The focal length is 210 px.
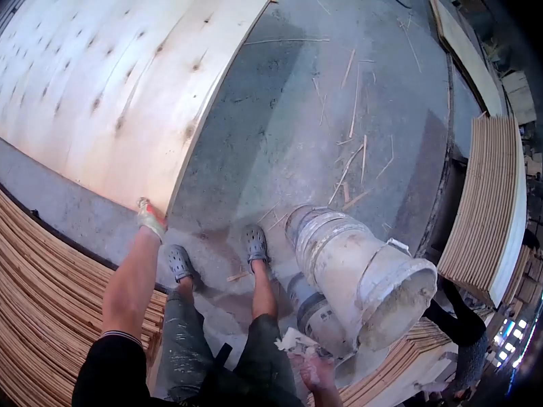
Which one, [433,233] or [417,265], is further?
[433,233]

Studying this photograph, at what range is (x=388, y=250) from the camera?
503 millimetres

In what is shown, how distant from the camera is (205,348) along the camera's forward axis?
50.8cm

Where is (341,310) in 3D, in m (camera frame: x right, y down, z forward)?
(0.191, 0.283, 0.478)

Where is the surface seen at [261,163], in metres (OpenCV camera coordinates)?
(-0.052, -0.203, 1.053)

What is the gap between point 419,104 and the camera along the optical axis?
47.63 inches

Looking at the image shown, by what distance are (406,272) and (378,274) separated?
2.95 inches

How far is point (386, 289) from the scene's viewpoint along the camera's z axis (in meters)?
0.379

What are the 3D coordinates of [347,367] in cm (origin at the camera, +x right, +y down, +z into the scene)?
(38.1, 76.7, 70.5)

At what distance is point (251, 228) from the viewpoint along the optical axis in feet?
3.433

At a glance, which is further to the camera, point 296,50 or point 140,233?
point 296,50

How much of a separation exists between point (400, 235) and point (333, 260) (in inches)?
41.72

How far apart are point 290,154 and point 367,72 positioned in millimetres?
816

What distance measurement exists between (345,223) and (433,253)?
4.316ft

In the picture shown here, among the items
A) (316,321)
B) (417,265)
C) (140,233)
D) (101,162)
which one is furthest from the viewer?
(316,321)

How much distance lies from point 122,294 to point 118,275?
0.047 metres

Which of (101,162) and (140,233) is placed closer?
(140,233)

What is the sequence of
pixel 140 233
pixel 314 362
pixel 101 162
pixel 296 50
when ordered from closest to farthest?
1. pixel 314 362
2. pixel 140 233
3. pixel 101 162
4. pixel 296 50

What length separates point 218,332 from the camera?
1.162 meters

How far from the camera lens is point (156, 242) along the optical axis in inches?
18.20

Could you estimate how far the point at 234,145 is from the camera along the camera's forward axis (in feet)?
3.257

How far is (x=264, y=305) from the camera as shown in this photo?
0.816 m

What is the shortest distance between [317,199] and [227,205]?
0.494 meters
